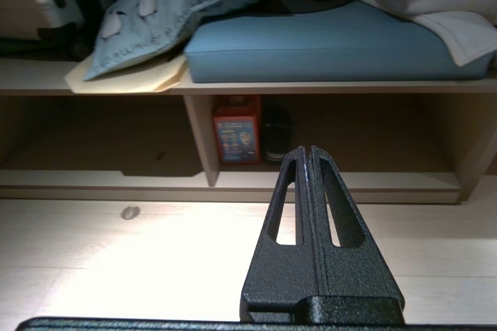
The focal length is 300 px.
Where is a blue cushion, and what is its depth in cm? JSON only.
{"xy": [348, 42], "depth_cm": 68.0}
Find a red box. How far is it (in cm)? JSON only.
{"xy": [235, 114], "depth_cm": 92.2}
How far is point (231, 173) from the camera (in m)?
1.003
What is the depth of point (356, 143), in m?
1.079
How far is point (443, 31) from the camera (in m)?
0.665
